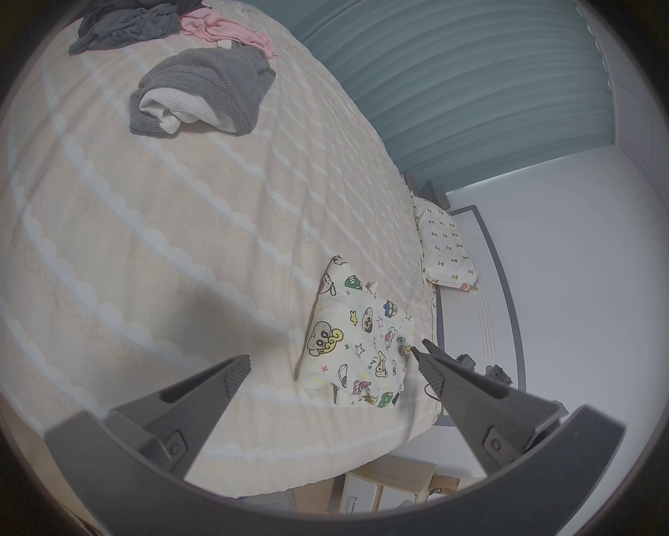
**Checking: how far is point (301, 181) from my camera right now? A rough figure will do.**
Approximately 0.29 metres.

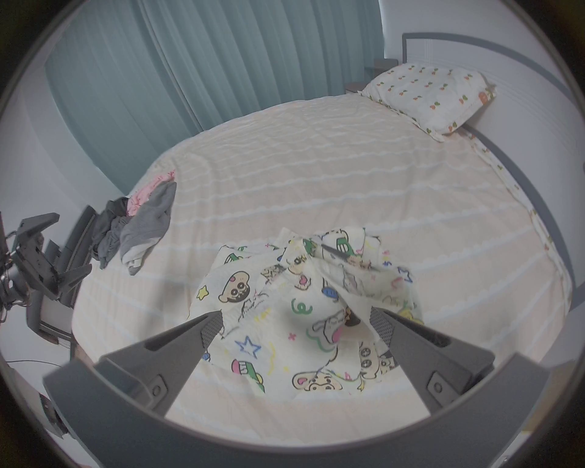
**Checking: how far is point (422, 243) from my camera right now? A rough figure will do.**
Approximately 0.21 metres.

